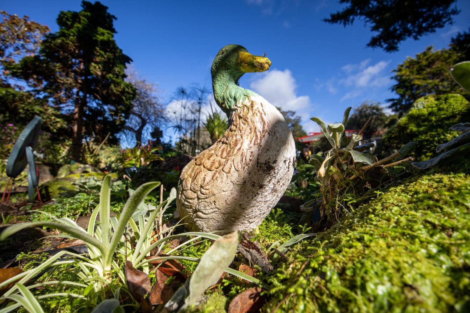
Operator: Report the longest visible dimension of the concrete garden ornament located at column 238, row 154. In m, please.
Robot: 0.36 metres
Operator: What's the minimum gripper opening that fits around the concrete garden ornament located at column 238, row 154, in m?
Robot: 0.19 metres
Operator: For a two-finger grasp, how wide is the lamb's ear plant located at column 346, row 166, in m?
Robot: 0.23 metres
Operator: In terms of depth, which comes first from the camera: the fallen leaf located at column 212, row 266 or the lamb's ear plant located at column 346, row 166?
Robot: the fallen leaf
